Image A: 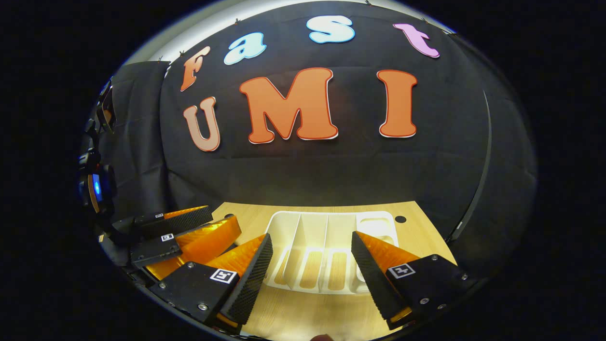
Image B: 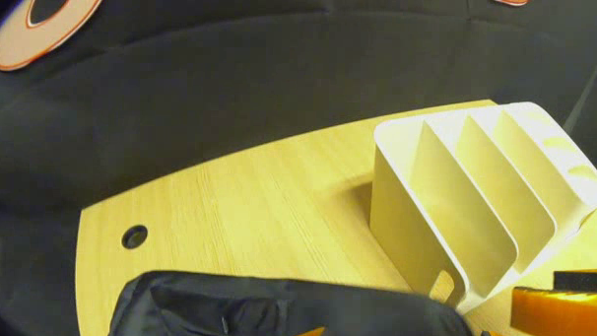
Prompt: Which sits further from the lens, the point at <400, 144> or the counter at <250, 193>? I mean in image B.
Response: counter at <250, 193>

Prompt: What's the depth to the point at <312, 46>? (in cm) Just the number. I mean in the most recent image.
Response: 51.9

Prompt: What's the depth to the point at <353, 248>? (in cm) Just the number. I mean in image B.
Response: 44.9

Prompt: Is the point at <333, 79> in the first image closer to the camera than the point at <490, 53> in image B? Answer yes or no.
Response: yes

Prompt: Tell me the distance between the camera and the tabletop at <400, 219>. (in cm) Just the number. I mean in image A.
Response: 54.7

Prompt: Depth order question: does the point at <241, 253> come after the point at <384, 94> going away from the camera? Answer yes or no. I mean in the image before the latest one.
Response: no

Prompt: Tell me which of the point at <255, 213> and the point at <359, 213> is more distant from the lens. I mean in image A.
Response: point at <255, 213>

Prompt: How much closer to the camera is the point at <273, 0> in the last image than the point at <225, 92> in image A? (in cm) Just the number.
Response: 10.1

